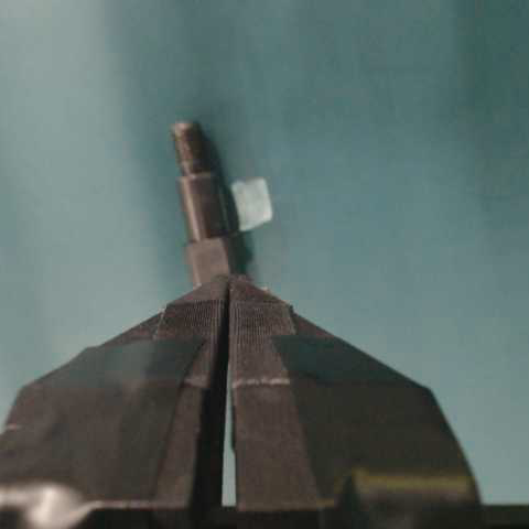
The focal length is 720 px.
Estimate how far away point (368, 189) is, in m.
0.245
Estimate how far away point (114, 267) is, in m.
0.255
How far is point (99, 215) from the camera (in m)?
0.253
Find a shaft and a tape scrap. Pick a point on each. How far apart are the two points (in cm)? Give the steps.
Shaft: at (200, 203), depth ~ 23.7 cm
Tape scrap: at (254, 203), depth ~ 24.8 cm
Offset in the image plane ~ 1.8 cm
Depth offset = 24.8 - 23.7 = 1.1 cm
Straight-line distance = sqrt(offset in the image plane**2 + depth offset**2) = sqrt(1.8**2 + 1.1**2) = 2.1 cm
